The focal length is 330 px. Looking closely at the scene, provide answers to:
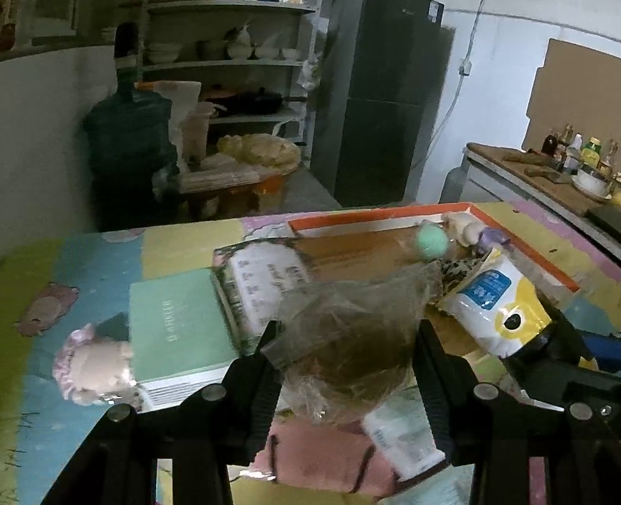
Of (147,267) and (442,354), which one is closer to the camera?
(442,354)

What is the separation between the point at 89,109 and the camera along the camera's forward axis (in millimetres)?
744

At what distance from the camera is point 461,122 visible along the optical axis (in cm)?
189.1

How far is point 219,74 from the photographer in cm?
180.7

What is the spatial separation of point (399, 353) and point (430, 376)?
0.050 ft

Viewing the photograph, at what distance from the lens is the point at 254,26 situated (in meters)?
1.712

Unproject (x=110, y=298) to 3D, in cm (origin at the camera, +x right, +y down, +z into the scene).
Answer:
(-20.5, 4.7, 29.1)

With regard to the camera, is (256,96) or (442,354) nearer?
(442,354)

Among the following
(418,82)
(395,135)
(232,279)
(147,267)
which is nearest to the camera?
(232,279)

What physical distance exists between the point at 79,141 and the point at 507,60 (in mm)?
2052

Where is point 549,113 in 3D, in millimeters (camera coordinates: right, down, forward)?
(1192, -708, 1243)

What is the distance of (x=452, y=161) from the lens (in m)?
2.044

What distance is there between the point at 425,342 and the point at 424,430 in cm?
11.7

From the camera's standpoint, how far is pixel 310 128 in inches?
88.42

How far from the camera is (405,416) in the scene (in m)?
0.185

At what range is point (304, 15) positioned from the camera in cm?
171.2

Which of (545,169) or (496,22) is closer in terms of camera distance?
(545,169)

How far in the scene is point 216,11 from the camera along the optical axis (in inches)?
61.80

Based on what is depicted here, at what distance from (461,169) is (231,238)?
5.075ft

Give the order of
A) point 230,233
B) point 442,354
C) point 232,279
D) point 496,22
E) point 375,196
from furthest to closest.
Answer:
point 375,196, point 496,22, point 230,233, point 232,279, point 442,354

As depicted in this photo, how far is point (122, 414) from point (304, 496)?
154mm

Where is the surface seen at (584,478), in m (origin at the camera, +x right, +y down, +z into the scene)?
(0.052, 0.047, 0.037)

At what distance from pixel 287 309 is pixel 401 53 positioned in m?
2.052
